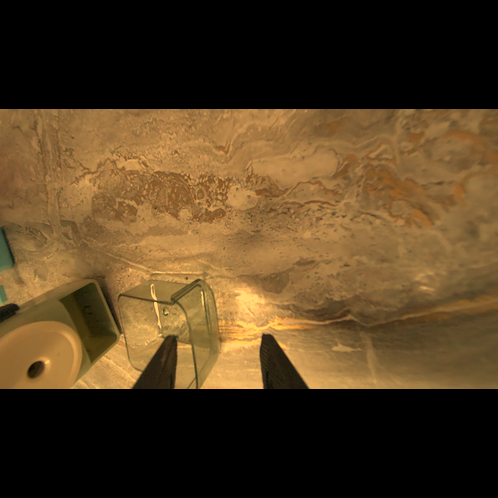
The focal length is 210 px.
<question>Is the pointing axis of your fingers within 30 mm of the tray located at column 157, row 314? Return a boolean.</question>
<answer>false</answer>
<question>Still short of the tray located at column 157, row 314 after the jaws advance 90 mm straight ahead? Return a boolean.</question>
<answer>false</answer>
